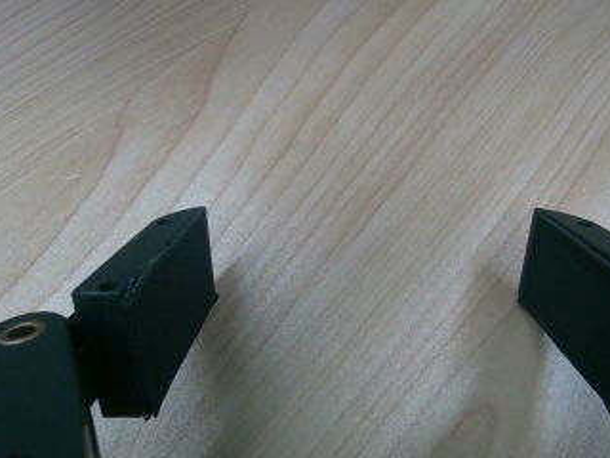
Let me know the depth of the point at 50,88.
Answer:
Estimated at 140 mm.
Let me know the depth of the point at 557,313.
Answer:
Estimated at 77 mm.
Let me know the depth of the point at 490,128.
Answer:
Estimated at 122 mm.
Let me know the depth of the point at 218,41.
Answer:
Estimated at 146 mm.
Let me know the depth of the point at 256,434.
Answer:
Estimated at 90 mm.
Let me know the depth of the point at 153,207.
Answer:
Estimated at 117 mm.
